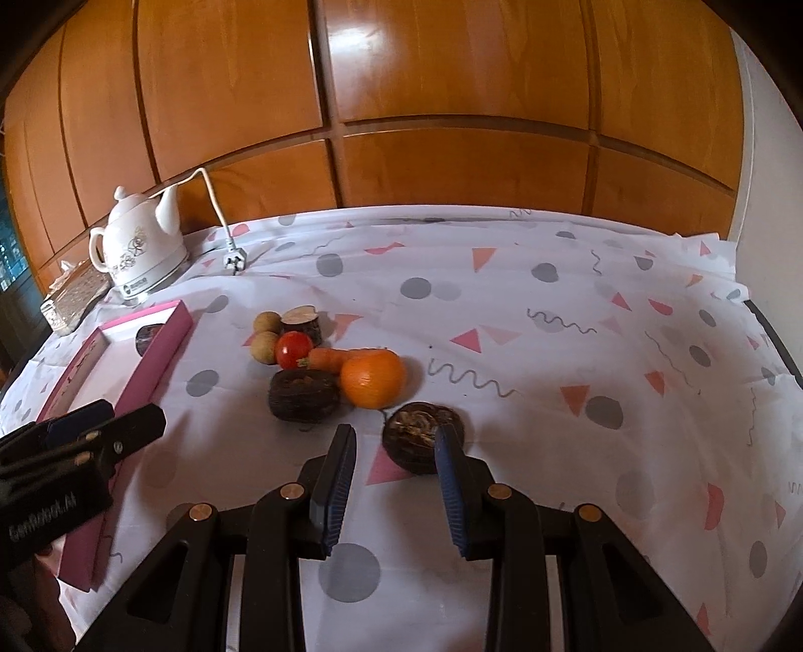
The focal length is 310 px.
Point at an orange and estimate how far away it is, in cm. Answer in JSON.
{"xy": [372, 379], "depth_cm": 17.9}
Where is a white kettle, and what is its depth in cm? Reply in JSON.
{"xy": [143, 243], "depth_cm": 33.1}
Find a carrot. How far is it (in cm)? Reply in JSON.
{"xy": [330, 360], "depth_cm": 20.8}
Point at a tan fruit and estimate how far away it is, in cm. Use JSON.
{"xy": [263, 342], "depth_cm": 22.3}
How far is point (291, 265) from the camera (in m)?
0.332
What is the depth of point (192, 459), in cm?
16.5
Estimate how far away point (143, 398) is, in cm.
19.8
